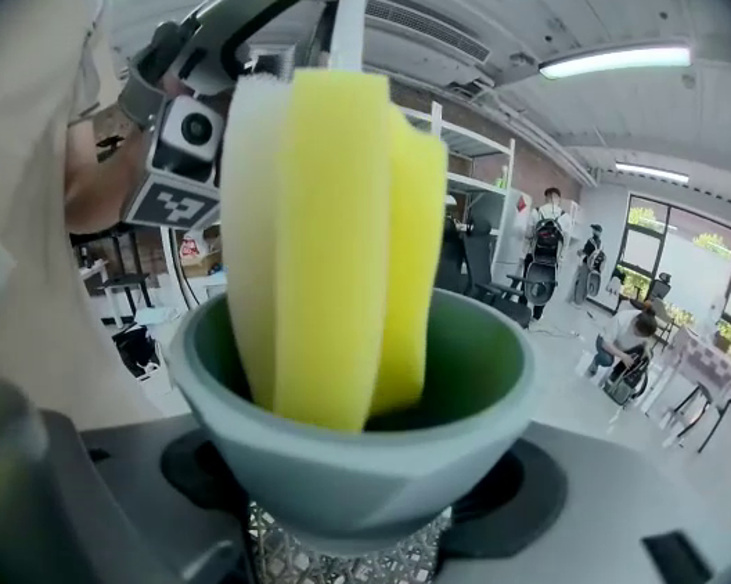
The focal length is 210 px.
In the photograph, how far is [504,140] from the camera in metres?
2.285

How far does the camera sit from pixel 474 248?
1575 millimetres

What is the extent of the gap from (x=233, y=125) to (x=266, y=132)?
0.079ft

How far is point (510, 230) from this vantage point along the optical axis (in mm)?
2053

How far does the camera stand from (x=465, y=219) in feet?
8.183

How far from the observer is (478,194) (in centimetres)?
221.8

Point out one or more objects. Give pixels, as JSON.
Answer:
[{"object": "grey-green plastic cup", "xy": [350, 472]}]

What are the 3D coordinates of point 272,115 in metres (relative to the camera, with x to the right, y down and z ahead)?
(-0.043, -0.083, 0.077)

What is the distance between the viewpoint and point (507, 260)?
2.217 meters

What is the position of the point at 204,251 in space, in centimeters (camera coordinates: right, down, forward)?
(-119.1, -31.5, 130.8)

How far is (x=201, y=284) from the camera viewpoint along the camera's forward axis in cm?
128.6

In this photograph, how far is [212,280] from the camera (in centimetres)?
131.1
